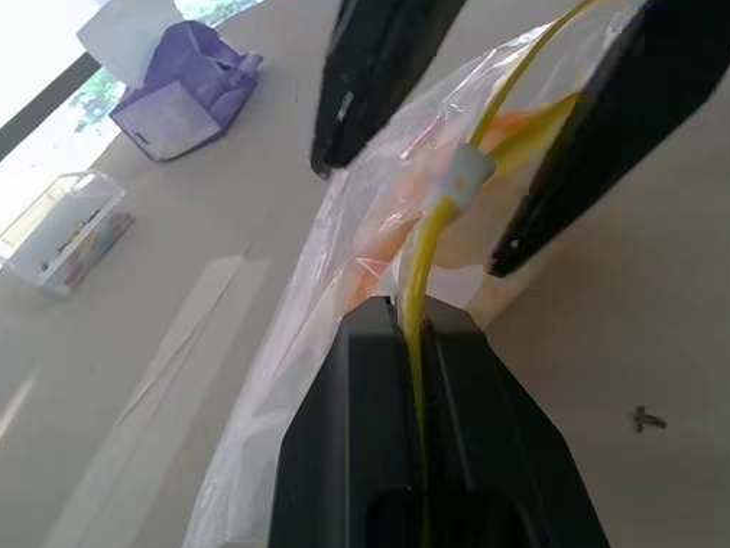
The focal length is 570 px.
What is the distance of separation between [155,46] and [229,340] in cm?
32.6

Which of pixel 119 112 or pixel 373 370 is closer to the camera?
pixel 373 370

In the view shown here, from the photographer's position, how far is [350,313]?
0.088 m

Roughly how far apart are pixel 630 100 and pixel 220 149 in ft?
1.366

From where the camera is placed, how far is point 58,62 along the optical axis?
2.610 ft

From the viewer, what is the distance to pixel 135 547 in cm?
21.8

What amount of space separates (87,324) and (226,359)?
0.545 ft

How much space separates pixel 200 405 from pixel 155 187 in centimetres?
29.1

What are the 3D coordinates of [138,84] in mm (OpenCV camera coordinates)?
(-189, -158, 461)

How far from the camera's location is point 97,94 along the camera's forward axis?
85.2 centimetres

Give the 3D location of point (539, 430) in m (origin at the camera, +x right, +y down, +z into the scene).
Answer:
(0.020, 0.018, 0.067)

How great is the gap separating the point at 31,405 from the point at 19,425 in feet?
0.048

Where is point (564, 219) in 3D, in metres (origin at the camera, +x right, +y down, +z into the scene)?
(0.031, -0.009, 0.090)

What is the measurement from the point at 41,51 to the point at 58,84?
0.050 m

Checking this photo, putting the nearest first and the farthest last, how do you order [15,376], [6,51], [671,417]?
[671,417], [15,376], [6,51]

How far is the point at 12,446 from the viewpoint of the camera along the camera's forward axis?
0.322m

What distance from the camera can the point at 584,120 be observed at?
0.086m

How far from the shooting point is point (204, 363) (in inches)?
10.79

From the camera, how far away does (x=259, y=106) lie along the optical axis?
0.483 m

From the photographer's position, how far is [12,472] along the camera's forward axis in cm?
30.3

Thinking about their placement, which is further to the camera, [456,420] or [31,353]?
[31,353]

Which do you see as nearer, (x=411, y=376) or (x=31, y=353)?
(x=411, y=376)

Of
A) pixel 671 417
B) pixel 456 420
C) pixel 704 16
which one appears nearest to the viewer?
pixel 456 420
